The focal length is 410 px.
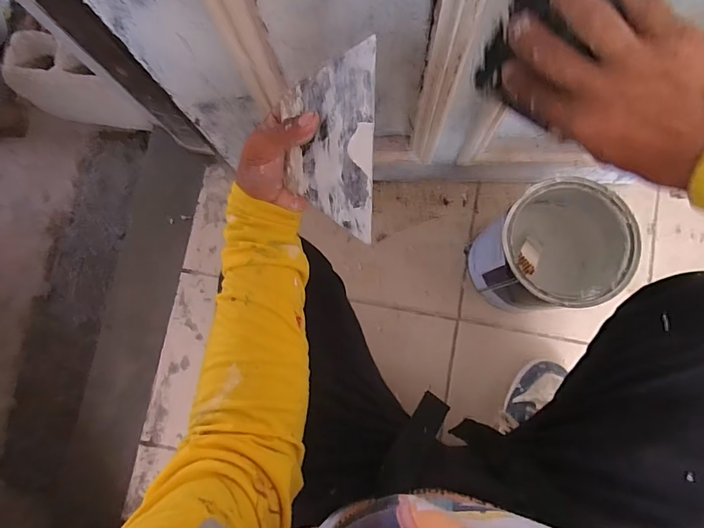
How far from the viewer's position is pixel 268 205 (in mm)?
383

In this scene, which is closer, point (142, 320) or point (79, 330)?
point (142, 320)

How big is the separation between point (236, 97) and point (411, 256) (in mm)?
398

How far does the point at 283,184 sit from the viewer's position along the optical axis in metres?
0.376

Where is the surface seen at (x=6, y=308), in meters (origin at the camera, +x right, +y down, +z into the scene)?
(-0.890, 0.114, 1.066)

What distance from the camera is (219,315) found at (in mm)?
372

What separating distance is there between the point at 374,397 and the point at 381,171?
15.74 inches

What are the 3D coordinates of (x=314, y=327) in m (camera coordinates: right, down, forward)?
(-0.039, 0.066, 0.432)

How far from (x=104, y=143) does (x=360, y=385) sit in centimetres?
104.6

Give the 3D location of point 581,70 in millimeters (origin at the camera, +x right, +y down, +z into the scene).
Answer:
(136, -114, 245)

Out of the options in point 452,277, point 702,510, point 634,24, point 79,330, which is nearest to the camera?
point 634,24

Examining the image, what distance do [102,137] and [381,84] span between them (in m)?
0.927

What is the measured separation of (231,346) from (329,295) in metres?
0.137

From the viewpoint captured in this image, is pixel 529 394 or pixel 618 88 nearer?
pixel 618 88

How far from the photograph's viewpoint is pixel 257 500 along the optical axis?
0.923ft

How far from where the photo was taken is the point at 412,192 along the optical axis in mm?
766

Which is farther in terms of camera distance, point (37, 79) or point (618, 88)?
point (37, 79)

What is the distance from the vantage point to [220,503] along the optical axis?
0.834 feet

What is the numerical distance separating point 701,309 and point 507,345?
0.370 meters

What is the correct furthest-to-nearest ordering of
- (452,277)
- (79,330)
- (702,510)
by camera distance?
(79,330) > (452,277) > (702,510)

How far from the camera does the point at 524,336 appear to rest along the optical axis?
69.5 centimetres

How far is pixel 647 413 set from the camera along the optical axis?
34.6cm

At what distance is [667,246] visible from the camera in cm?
71.7
